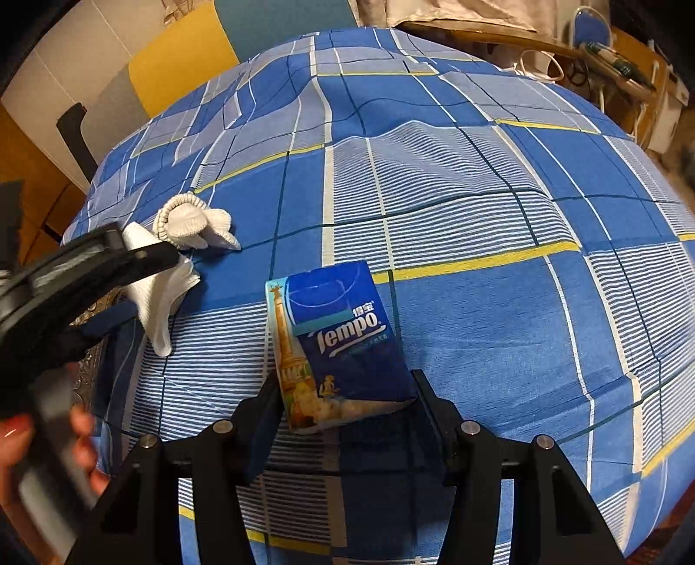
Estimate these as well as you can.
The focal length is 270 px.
Planning a pinch grasp on the small tissue pack: how wide is it, in inches? A rough figure will do. Answer in JSON.
Answer:
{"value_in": 2}
The white cloth near [157, 295] vs the small tissue pack, which is nearer the lens? Answer in JSON.
Answer:
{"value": "small tissue pack"}
